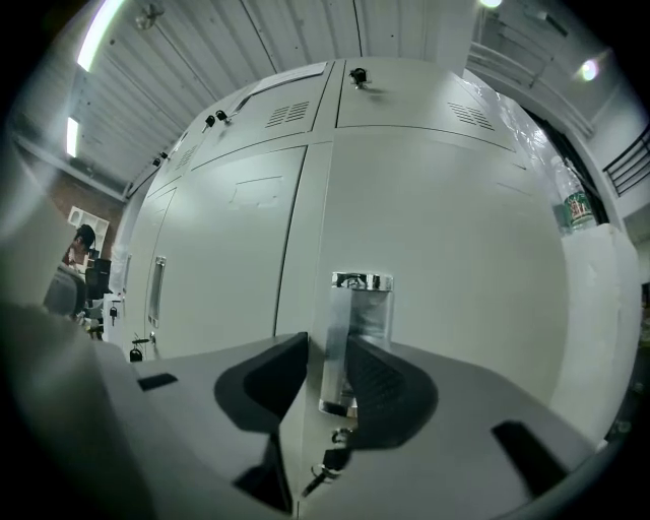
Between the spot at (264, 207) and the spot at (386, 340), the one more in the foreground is the spot at (386, 340).
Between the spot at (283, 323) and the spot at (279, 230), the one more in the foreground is the spot at (283, 323).
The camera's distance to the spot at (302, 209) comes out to 13 cm.
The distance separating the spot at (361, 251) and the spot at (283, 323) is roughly 8 cm.
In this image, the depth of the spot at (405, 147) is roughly 13 cm.
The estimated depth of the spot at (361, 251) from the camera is 11 cm.
